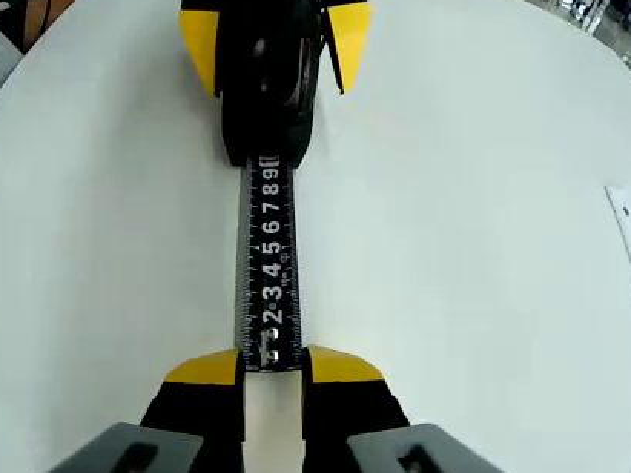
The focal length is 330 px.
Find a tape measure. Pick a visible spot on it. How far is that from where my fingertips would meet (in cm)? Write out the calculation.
Where the fingertips would meet: at (287, 346), depth ≈ 12.5 cm
Tape measure: at (269, 343), depth ≈ 11.4 cm
Ahead = object depth − fingertip depth = 11.4 − 12.5 = -1.1 cm
Right of the fingertips ≈ -0.7 cm
Down from the fingertips ≈ -0.7 cm
Distance = √(ahead² + right² + down²) = √((-1.1)² + (-0.7)² + (-0.7)²) = 1.5 cm
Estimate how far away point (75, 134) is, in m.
0.190
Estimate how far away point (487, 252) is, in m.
0.153
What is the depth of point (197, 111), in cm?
19.9
